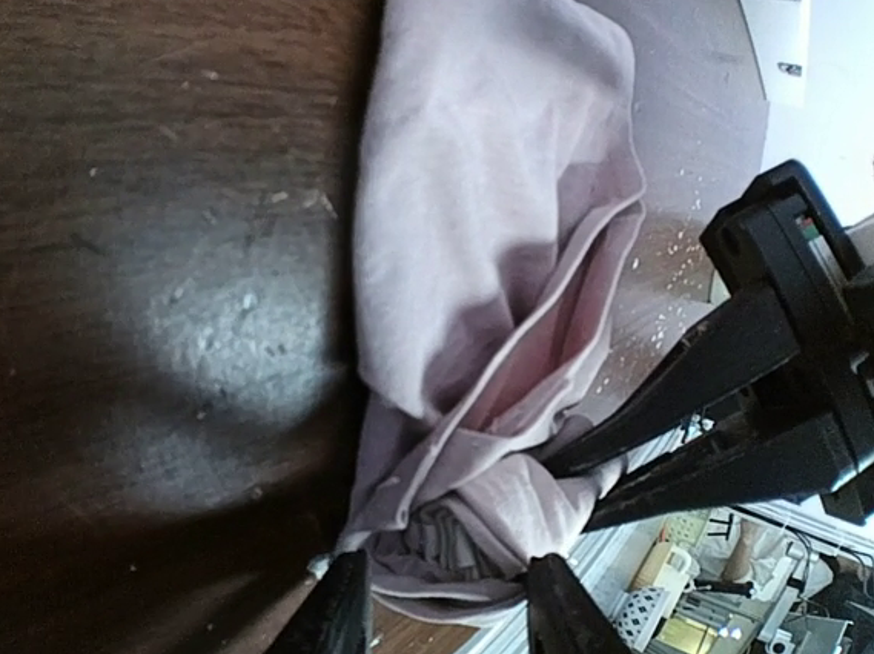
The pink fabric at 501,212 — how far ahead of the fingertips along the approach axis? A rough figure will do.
Along the tool axis, the pink fabric at 501,212 sits beyond the tool tip by 3 centimeters.
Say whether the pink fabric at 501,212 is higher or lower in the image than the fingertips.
In the image, the pink fabric at 501,212 appears higher than the fingertips.
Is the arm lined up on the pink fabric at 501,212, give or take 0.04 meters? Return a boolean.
False
